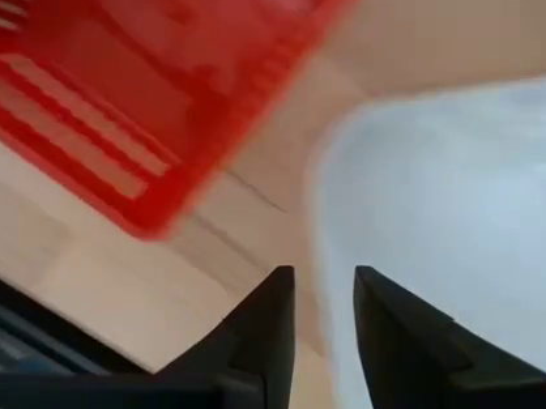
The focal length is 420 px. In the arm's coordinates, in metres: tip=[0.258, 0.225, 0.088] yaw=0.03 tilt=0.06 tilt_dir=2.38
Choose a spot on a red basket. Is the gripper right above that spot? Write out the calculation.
Red basket: pixel (135, 93)
Spot straight below the gripper: (321, 190)
Gap right in the image ≈ -0.083 m
Gap up in the image ≈ 0.044 m
Image right, in the arm's axes = (cos(yaw), sin(yaw)) = (cos(0.03), sin(0.03)) = (1.000, 0.030)
Image up, in the arm's axes = (-sin(yaw), cos(yaw)) = (-0.030, 1.000)
Move = gap right × image right + gap up × image up = -0.083 × (1.000, 0.030) + 0.044 × (-0.030, 1.000) = (-0.084, 0.042) m
Target = tip + move = (0.258, 0.225) + (-0.084, 0.042) = (0.174, 0.267) m
Distance to move = √((-0.084)² + 0.042²) = 0.094 m
Lined up (within 0.02 m)? 0.094 ≥ 0.02, so no
